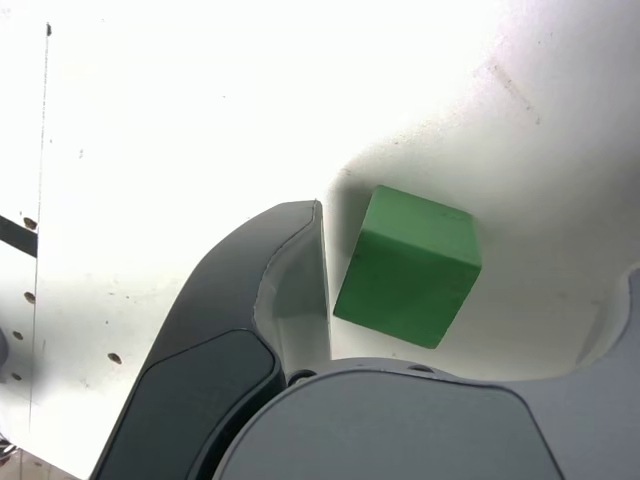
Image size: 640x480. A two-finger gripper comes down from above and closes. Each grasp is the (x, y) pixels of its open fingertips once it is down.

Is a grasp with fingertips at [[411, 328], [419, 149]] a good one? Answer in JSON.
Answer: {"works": true}

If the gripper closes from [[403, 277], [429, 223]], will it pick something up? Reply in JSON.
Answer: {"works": false, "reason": "too_narrow"}

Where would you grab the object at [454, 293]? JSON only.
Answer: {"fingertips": [[332, 225], [482, 274]]}

